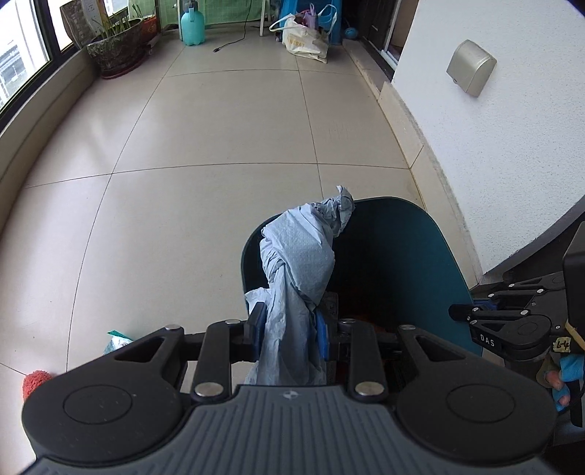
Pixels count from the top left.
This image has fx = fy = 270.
Q1. Please estimate how far point column 275, row 352 lies from the point @ column 117, row 44. In cm, please. Format: JSON
A1. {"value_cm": 141.4}

Q2. does point column 238, row 176 sit closer to the lens than point column 455, row 303 does
Format: JSON
A2. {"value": false}

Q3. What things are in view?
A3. Dark bin, crumpled blue and white cloth, black gripper, bottle, bag

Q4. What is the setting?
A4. It is an indoor room with a pale tiled floor.

Q5. Point column 252, row 55 and point column 320, row 118: which of them is farther from the lens? Format: JSON
A5. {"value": "point column 252, row 55"}

Q6. The point @ column 117, row 44 — depth (cm)? Format: JSON
A6. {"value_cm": 78.5}

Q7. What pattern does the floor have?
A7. Large rectangles with thin dark lines

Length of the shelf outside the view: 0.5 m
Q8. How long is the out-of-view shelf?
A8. 0.5 m

